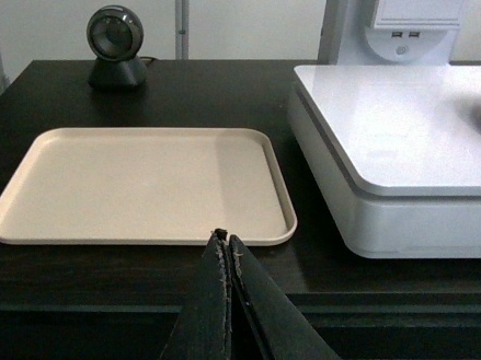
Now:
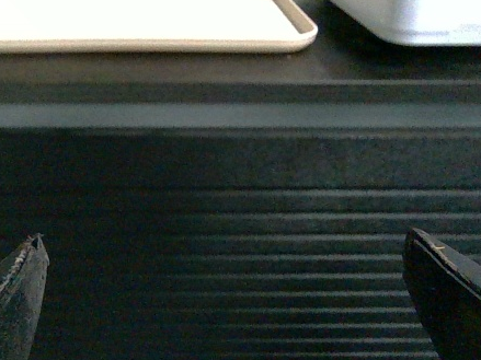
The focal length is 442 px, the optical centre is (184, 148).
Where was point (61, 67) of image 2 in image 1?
[85, 265]
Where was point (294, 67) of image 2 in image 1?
[275, 266]
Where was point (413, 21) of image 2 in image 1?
[369, 244]
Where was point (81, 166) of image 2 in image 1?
[101, 348]
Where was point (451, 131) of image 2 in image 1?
[401, 326]
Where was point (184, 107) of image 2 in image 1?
hidden
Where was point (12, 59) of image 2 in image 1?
[44, 251]
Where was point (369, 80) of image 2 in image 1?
[334, 293]
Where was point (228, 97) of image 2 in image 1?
hidden
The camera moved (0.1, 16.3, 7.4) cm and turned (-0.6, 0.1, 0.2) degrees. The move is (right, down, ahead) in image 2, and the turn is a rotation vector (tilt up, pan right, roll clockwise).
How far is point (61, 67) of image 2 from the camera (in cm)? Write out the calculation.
Same point in image 1: (85, 265)
Lens distortion: small
With the camera's turn undone = (85, 265) rotated by (0.6, -0.1, -0.2) degrees = (85, 260)
Parallax in y = 260 - 67 = 193 px
Pixels from centre = 260 - 148 = 112 px
Depth = (focal length * move down - pixels from centre * move ahead) / parallax = (442 * 16.3 - 112 * 7.4) / 193 = (7204.6 - 828.8) / 193 = 6375.8 / 193 = 33.0 cm
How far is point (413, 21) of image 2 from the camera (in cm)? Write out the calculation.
Same point in image 1: (369, 244)
Lens distortion: small
With the camera's turn undone = (369, 244) rotated by (0.6, -0.1, -0.2) degrees = (368, 238)
Parallax in y = 238 - 21 = 217 px
Pixels from centre = 238 - 148 = 90 px
Depth = (focal length * move down - pixels from centre * move ahead) / parallax = (442 * 16.3 - 90 * 7.4) / 217 = (7204.6 - 666) / 217 = 6538.6 / 217 = 30.1 cm
